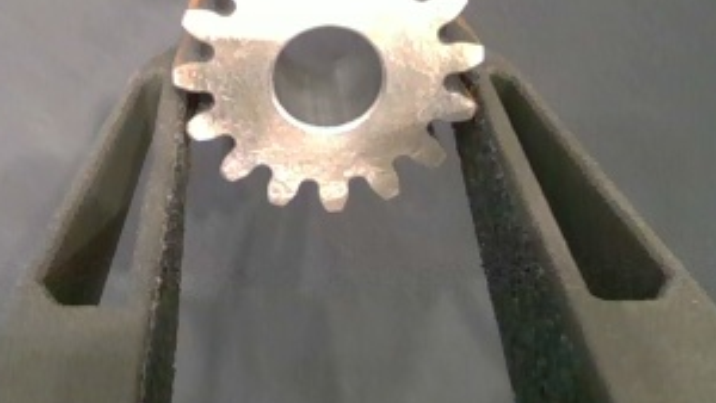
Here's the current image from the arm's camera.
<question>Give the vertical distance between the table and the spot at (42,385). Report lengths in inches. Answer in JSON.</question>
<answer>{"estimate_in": 5}</answer>
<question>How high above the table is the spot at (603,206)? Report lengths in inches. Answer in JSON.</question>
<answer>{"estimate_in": 4}</answer>
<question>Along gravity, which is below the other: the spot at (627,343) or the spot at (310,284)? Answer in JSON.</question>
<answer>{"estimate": "spot at (310,284)"}</answer>
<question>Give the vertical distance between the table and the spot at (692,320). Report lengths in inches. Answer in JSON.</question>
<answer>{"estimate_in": 5}</answer>
